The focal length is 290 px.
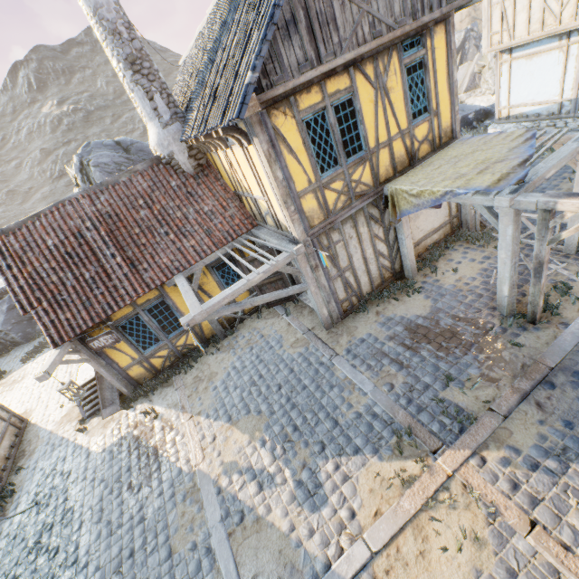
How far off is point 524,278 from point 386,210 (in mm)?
3884

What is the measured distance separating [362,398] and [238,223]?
616cm

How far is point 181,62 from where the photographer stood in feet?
47.9

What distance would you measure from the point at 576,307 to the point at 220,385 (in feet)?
29.3

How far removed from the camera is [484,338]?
6.55 metres

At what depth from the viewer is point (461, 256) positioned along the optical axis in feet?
29.3

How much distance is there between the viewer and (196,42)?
37.1ft

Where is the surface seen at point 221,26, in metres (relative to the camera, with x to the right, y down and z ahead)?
(-1.77, -6.82, 7.52)

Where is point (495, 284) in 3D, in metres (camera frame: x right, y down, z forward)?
(5.42, -0.13, 7.62)

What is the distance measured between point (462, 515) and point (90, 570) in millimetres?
7177

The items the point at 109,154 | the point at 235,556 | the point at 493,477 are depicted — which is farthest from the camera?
the point at 109,154

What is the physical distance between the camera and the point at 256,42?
460 centimetres

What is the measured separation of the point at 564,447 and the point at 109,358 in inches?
423

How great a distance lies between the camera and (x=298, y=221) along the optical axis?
6.86 metres

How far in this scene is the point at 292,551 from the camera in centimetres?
486

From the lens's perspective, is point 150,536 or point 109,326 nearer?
point 150,536

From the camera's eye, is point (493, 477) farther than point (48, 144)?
No

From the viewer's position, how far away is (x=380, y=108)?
6.84m

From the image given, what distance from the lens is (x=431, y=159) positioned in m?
7.59

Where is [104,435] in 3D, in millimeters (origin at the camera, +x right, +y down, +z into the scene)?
(-5557, 4388, 8695)

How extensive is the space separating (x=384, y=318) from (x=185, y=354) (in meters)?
6.71

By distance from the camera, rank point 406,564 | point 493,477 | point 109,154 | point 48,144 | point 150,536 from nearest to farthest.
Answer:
1. point 406,564
2. point 493,477
3. point 150,536
4. point 109,154
5. point 48,144

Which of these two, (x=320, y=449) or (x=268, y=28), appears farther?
(x=320, y=449)
